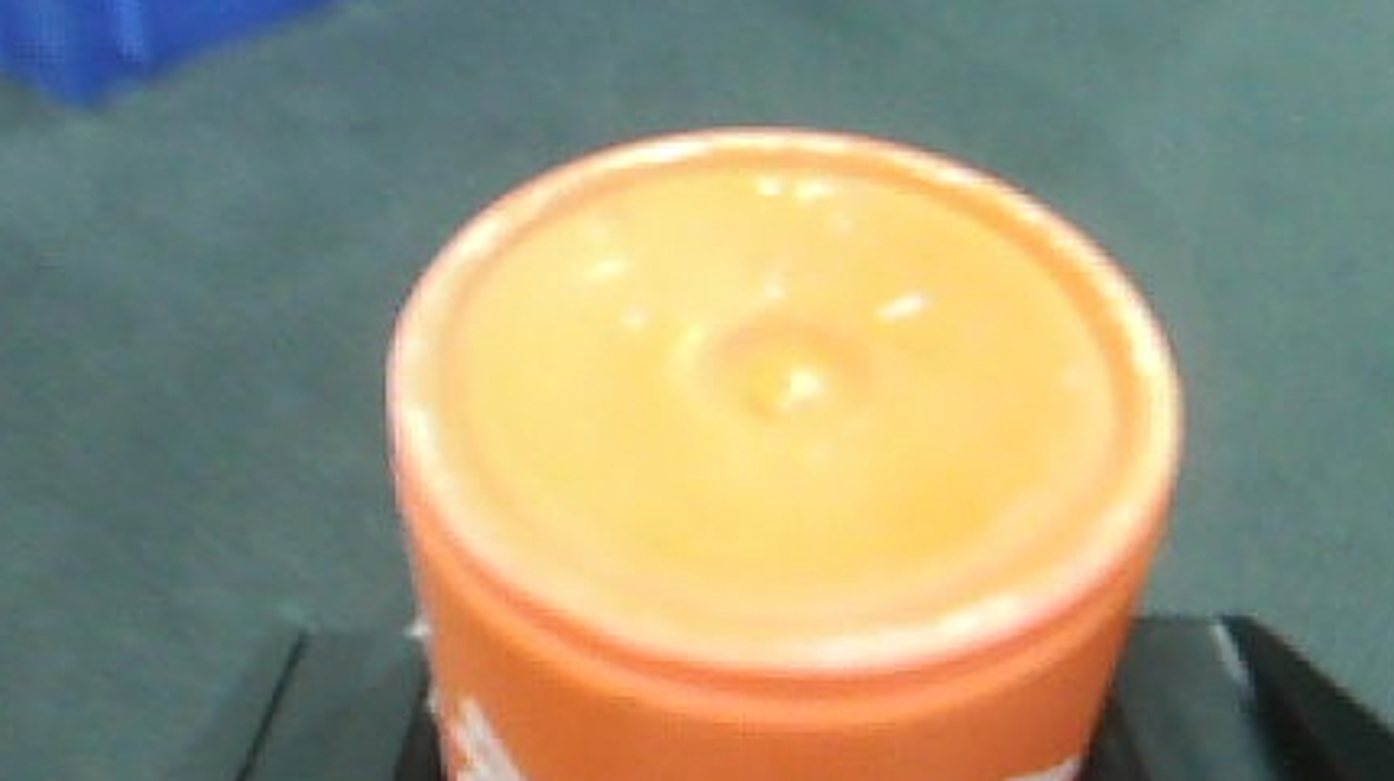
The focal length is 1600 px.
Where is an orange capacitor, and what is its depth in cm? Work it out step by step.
Pixel: (789, 448)
Opposite edges: (423, 628), (1129, 628)
Span in pixels = 1129 - 423 = 706 px
True span: about 3.7 cm
Distance from the camera = focal length * true span / span in pixels = 1600 * 3.7 / 706 = 8.4 cm
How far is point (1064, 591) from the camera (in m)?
0.078
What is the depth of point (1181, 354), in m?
0.446
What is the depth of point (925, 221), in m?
0.098
